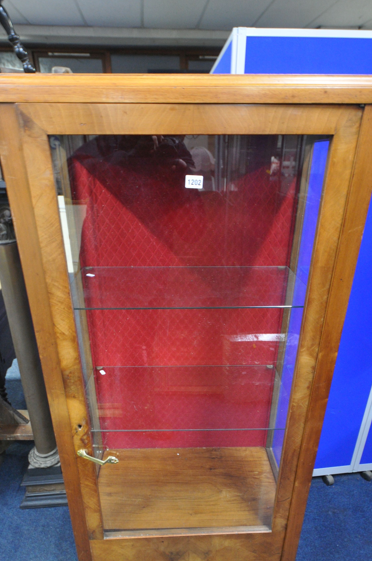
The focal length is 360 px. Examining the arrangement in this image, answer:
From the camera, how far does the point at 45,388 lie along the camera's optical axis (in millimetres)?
1384

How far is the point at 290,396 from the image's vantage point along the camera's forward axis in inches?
32.6

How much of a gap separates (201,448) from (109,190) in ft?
2.85

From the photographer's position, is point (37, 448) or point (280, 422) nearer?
point (280, 422)

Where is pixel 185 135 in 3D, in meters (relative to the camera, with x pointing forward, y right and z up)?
(0.67, 0.00, 0.26)

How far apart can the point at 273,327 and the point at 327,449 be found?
32.0 inches

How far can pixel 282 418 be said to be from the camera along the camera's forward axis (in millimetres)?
916

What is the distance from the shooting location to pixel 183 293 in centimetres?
94

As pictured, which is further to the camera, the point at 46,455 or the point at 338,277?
the point at 46,455

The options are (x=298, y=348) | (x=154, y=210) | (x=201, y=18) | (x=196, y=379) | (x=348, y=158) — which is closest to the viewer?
(x=348, y=158)

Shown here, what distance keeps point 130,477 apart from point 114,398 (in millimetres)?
260

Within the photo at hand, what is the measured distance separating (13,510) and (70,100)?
4.99ft

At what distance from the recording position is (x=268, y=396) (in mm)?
1058

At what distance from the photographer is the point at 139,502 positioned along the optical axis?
1034mm

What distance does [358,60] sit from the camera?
1.06 m

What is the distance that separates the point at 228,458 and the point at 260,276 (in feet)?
2.04

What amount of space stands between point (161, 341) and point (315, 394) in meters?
0.46

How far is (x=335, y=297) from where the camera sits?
740 millimetres

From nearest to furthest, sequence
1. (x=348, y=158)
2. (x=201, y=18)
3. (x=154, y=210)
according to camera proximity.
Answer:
(x=348, y=158) → (x=154, y=210) → (x=201, y=18)

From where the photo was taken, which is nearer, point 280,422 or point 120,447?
point 280,422

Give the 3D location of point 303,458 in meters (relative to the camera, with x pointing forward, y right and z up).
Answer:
(0.87, 0.29, -0.44)

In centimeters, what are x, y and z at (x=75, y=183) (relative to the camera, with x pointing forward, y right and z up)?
(82, -25, 22)

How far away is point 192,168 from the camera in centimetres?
84
